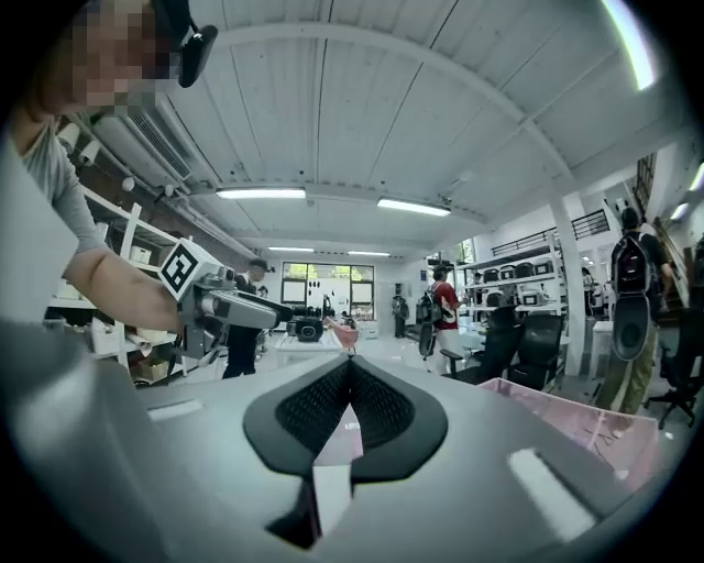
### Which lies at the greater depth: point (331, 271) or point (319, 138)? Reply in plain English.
It would be point (331, 271).

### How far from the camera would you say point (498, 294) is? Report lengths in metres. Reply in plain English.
Looks like 2.43 m.

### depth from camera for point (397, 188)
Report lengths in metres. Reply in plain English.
Around 2.42 m.

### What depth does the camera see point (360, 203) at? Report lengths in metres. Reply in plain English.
2.88 m from the camera.

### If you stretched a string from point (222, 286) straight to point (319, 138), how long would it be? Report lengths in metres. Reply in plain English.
Straight line: 2.01 m.

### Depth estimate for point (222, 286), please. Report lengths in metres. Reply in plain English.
Estimated at 0.21 m.

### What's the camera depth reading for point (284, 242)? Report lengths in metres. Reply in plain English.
Its depth is about 4.43 m.

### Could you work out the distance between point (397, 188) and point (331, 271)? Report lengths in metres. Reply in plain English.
About 3.19 m.

